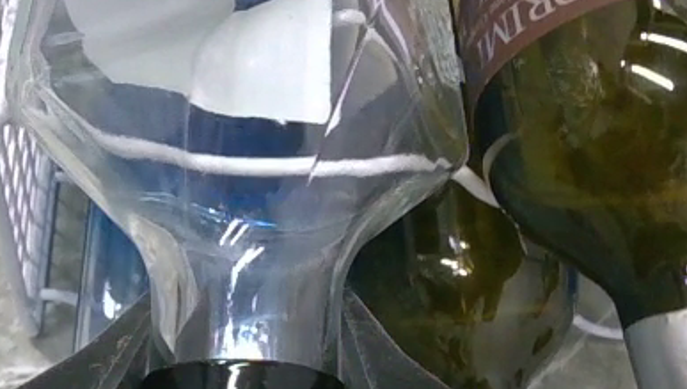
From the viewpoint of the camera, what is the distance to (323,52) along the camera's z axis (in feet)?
0.42

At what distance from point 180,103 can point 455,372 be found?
0.451 feet

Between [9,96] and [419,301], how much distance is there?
0.463 feet

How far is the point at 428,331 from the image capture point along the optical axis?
23.1 cm

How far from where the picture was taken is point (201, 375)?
105 millimetres

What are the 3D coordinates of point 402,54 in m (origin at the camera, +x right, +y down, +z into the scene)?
(0.010, -0.024, 0.136)

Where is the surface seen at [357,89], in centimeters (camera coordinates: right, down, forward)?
(0.2, -1.7, 12.8)

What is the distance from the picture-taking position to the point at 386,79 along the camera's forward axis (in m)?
0.13

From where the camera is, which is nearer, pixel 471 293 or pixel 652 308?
pixel 652 308

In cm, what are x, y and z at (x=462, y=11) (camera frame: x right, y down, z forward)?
(2.7, -4.2, 18.0)

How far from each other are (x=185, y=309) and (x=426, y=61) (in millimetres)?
64

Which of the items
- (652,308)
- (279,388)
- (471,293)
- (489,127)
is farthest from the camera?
(471,293)

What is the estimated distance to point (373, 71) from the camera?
13.1cm

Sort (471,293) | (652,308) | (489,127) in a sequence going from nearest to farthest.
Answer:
(652,308)
(489,127)
(471,293)

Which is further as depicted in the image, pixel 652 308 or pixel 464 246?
pixel 464 246

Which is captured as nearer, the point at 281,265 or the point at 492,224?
the point at 281,265

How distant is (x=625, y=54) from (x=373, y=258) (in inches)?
4.43

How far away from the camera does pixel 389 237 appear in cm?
24.2

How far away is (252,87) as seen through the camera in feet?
0.41

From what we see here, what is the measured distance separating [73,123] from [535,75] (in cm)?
9.0

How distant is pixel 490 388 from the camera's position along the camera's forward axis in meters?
0.23

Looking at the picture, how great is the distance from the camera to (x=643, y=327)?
0.492 feet
